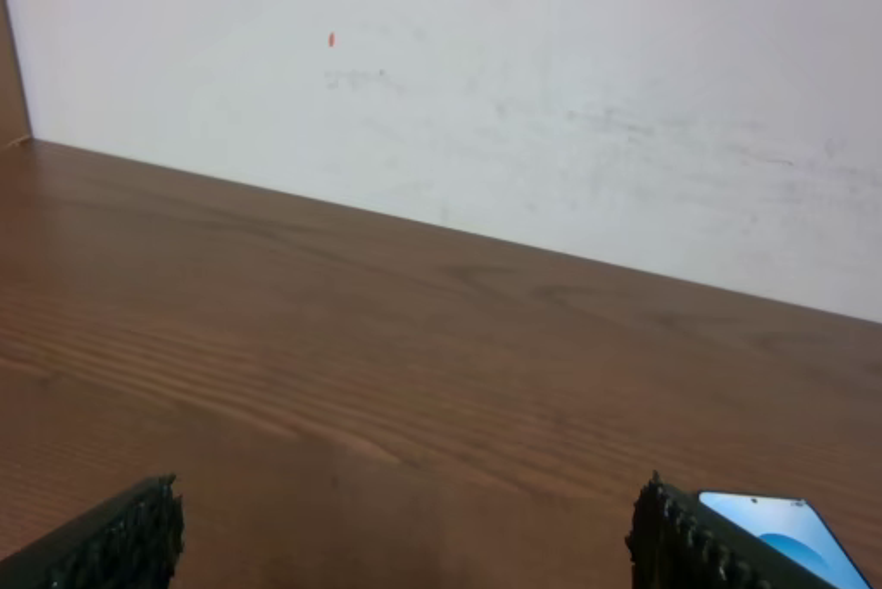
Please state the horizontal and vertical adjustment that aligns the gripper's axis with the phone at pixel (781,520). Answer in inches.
8.5 inches right and 7.0 inches down
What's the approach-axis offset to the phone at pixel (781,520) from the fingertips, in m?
0.166 meters
